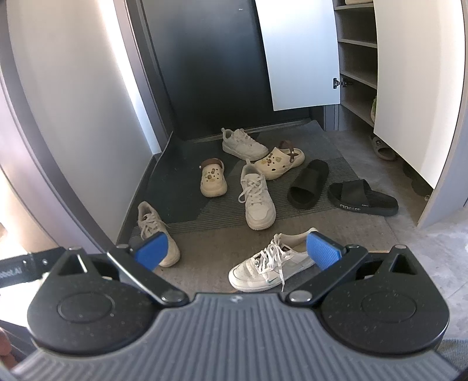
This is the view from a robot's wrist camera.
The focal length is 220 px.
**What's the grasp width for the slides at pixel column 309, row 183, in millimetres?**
114 mm

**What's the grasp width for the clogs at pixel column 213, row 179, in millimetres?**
104 mm

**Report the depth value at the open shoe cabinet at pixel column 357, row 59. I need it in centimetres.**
89 cm

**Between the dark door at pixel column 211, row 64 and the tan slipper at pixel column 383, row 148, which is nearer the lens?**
the tan slipper

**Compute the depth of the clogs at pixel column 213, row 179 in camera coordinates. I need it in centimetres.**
90 cm

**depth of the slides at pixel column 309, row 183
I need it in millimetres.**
784 mm

